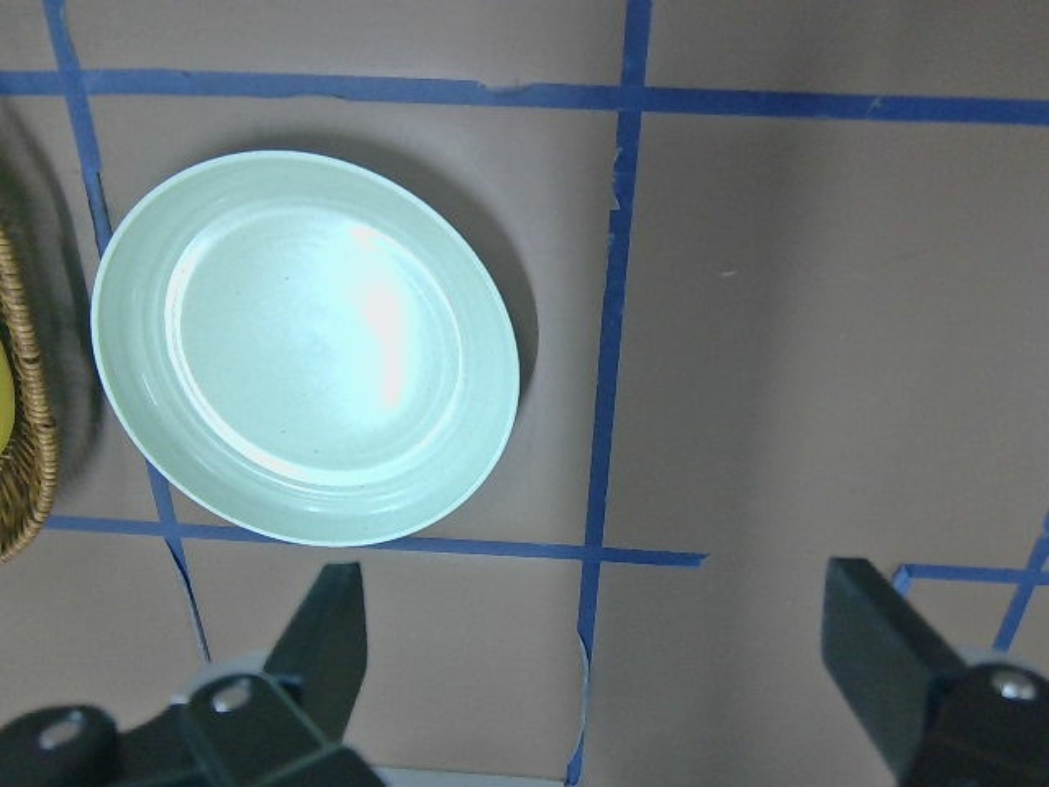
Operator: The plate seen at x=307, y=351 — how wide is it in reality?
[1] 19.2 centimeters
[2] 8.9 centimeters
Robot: 1
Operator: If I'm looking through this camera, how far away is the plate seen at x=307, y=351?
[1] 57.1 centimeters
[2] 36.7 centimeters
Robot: 2
